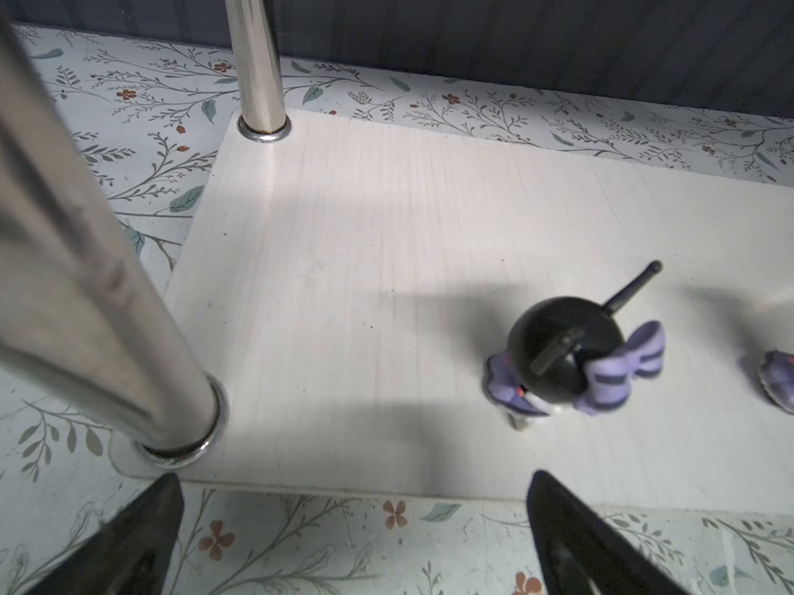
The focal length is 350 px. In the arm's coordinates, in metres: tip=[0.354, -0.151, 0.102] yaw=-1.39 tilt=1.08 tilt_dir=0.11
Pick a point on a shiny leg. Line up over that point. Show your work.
Shiny leg: pixel (72, 283)
Going straight down, the gripper lands at: (340, 506)
Error right in the picture ≈ -0.047 m
Error up in the picture ≈ 0.019 m
Picture right, in the arm's axes = (cos(yaw), sin(yaw)) = (cos(-1.39), sin(-1.39)) = (0.180, -0.984)
Picture up, in the arm's axes = (-sin(yaw), cos(yaw)) = (0.984, 0.180)
Move = error right × picture right + error up × picture up = -0.047 × (0.180, -0.984) + 0.019 × (0.984, 0.180) = (0.010, 0.050) m
Goal = tip + move = (0.354, -0.151) + (0.010, 0.050) = (0.364, -0.101) m
Distance to move = √(0.010² + 0.050²) = 0.051 m
Lined up already (within 0.02 m)? 0.051 ≥ 0.02, so no
